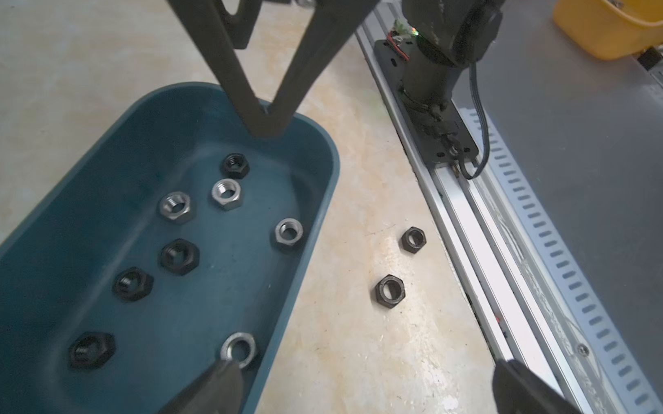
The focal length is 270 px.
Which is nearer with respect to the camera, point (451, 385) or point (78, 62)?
point (451, 385)

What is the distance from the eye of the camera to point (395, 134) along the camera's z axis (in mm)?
318

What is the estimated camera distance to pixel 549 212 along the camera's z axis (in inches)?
11.31

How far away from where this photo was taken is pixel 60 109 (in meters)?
0.29

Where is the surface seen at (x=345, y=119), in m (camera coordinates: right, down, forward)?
(0.019, -0.095, 0.322)

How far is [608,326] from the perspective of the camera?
23.6 cm

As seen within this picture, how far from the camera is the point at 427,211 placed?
277mm

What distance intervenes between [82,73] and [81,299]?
228 millimetres

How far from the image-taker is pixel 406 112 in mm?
320

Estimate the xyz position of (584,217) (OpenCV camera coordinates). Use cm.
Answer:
(29.3, 1.1, 28.8)

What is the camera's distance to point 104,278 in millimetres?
227

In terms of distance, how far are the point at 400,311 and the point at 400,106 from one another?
0.22 m

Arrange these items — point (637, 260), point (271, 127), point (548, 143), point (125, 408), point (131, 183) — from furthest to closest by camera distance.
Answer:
point (548, 143) > point (637, 260) > point (131, 183) > point (125, 408) > point (271, 127)

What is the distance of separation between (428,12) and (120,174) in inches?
11.22

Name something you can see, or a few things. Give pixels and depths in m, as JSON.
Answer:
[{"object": "silver nut", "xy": [237, 348], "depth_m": 0.210}]

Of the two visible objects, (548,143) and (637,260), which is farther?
(548,143)

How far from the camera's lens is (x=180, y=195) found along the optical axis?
251mm

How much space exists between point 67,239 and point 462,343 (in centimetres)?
30.0
